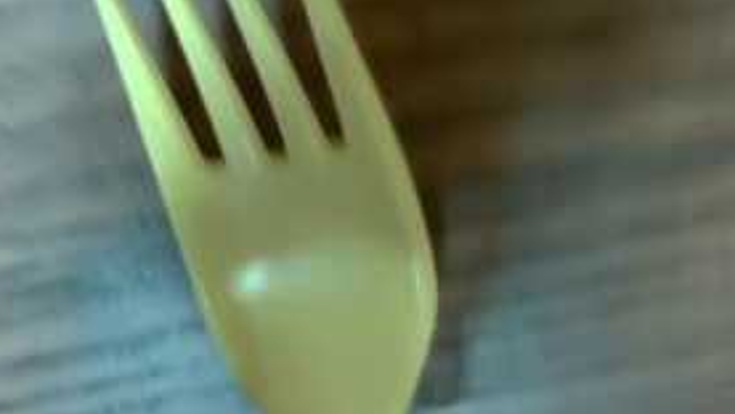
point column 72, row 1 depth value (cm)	7.9
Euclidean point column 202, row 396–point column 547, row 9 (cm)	6.0
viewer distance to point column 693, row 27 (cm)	8.3
